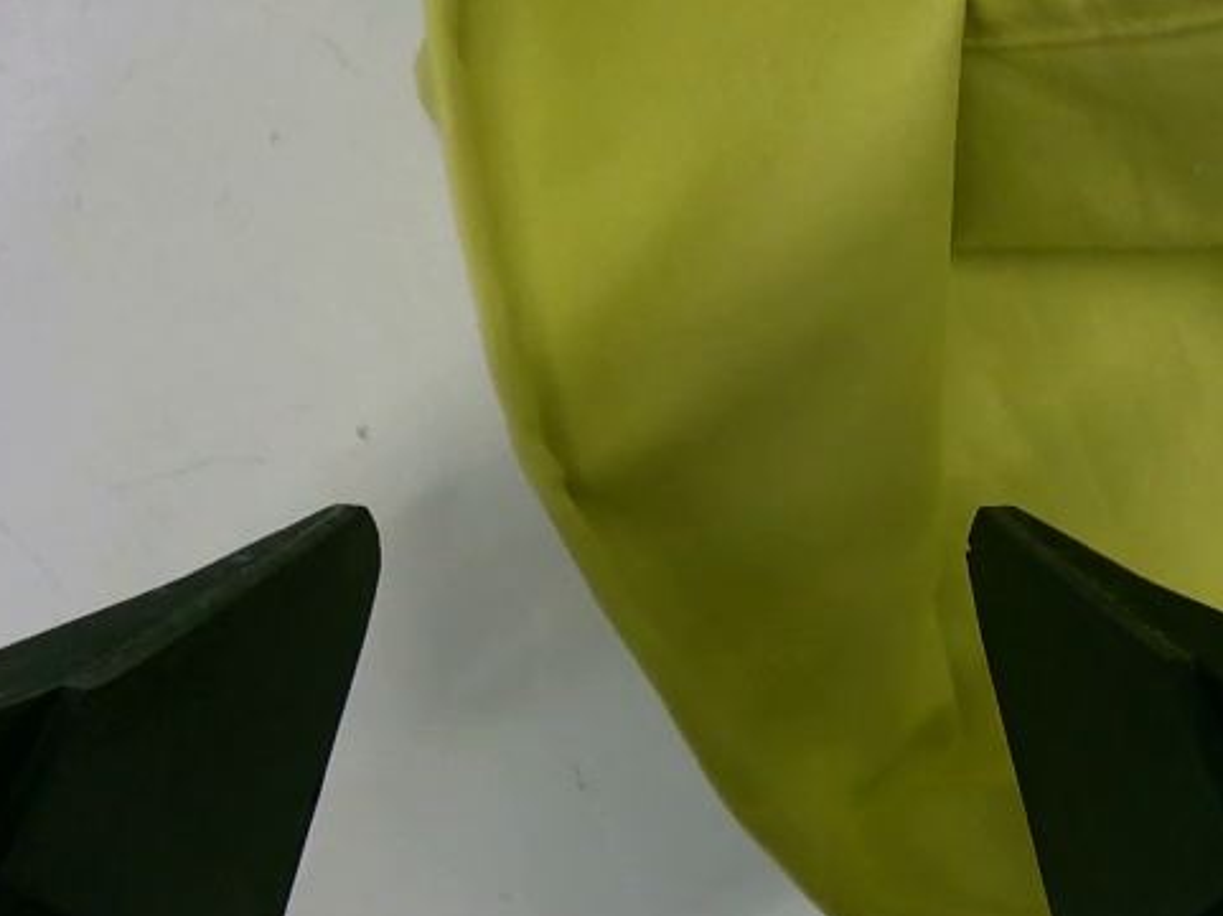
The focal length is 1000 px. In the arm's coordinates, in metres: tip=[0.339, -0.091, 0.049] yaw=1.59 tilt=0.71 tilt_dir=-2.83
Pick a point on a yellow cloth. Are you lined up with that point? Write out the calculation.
Yellow cloth: at (1099, 220)
Going straight down, the gripper lands at: (669, 527)
Error right in the image ≈ 0.060 m
Error up in the image ≈ 0.045 m
Image right, in the arm's axes = (cos(yaw), sin(yaw)) = (cos(1.59), sin(1.59)) = (-0.019, 1.000)
Image up, in the arm's axes = (-sin(yaw), cos(yaw)) = (-1.000, -0.019)
Move = error right × image right + error up × image up = 0.060 × (-0.019, 1.000) + 0.045 × (-1.000, -0.019) = (-0.046, 0.059) m
Goal = tip + move = (0.339, -0.091) + (-0.046, 0.059) = (0.293, -0.032) m
Length of the move = √((-0.046)² + 0.059²) = 0.075 m
Lined up (within 0.02 m)? 0.075 ≥ 0.02, so no
